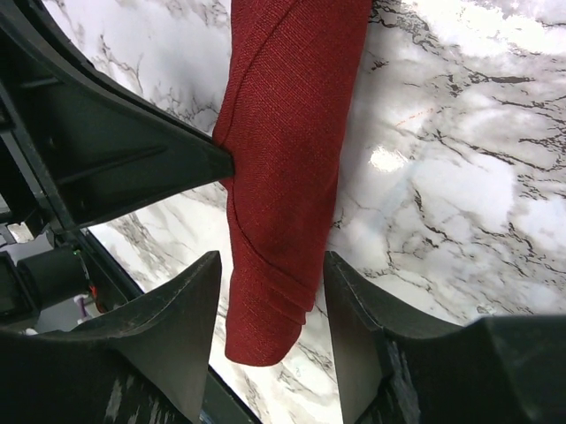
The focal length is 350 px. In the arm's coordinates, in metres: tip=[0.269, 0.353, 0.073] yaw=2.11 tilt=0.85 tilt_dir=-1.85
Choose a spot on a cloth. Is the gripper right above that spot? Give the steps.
Cloth: at (295, 49)
Where the gripper would land: (311, 238)
Gap right in the image ≈ 0.001 m
Gap up in the image ≈ 0.086 m
Image right, in the arm's axes = (cos(yaw), sin(yaw)) = (cos(2.11), sin(2.11)) = (-0.513, 0.858)
Image up, in the arm's axes = (-sin(yaw), cos(yaw)) = (-0.858, -0.513)
Move = gap right · image right + gap up · image up = 0.001 · (-0.513, 0.858) + 0.086 · (-0.858, -0.513) = (-0.074, -0.043) m
New position = tip + move = (0.269, 0.353) + (-0.074, -0.043) = (0.195, 0.310) m
Length of the move = √((-0.074)² + (-0.043)²) = 0.086 m
Lined up (within 0.02 m)? 0.086 ≥ 0.02, so no
